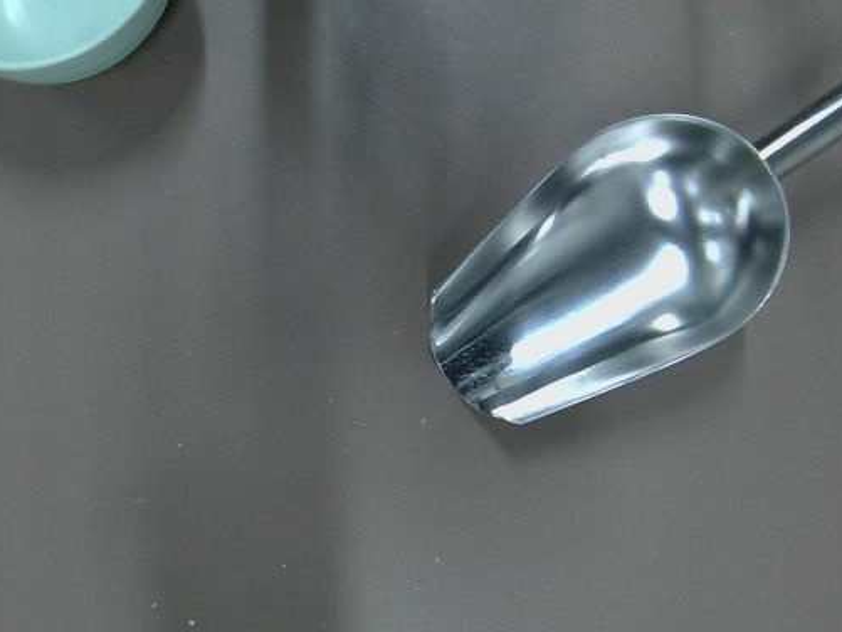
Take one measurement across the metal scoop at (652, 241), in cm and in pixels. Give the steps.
Physical size ≈ 9.9 cm
Opposite edges: (599, 135), (705, 347)
Size in pixels = sqrt((705 - 599)^2 + (347 - 135)^2) = 237 px
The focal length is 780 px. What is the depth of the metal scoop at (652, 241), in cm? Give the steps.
Depth = focal length * physical size / size in pixels = 780 * 9.9 / 237 = 32.6 cm
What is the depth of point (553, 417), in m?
0.356
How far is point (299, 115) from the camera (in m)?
0.375
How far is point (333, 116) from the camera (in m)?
0.373
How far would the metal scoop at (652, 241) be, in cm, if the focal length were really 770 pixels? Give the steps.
Depth = focal length * physical size / size in pixels = 770 * 9.9 / 237 = 32.2 cm
